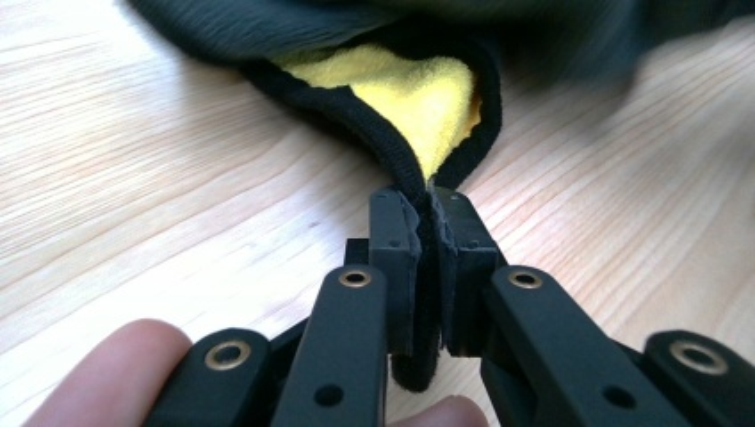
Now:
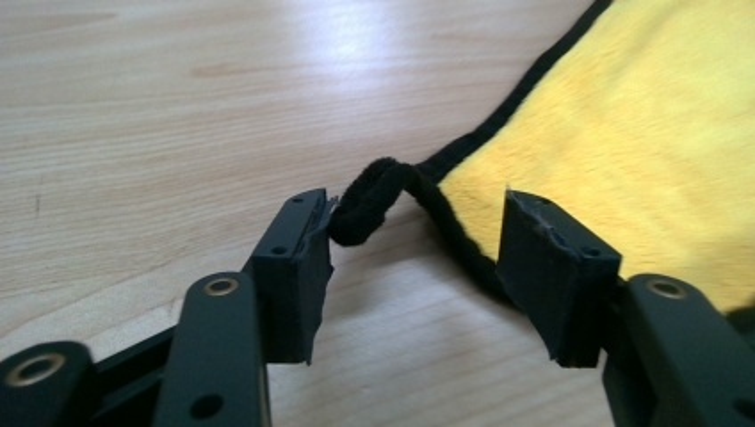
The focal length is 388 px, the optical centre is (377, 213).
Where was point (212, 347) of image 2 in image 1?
on the gripper
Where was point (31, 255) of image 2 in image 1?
out of view
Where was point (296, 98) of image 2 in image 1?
out of view
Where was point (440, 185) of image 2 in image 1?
moved
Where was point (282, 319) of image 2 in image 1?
on the gripper
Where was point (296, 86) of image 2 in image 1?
out of view
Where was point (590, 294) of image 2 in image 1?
on the gripper
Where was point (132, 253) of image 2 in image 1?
out of view
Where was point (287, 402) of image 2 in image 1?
out of view
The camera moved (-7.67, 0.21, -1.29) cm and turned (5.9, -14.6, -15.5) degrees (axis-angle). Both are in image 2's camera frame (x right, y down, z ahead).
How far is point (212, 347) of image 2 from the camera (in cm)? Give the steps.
Match in image 1: it moves with the camera, so can't triangulate
Depth ≈ 5.6 cm
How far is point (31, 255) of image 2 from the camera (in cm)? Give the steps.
Match in image 1: out of view, so can't triangulate
Depth ≈ 12.6 cm
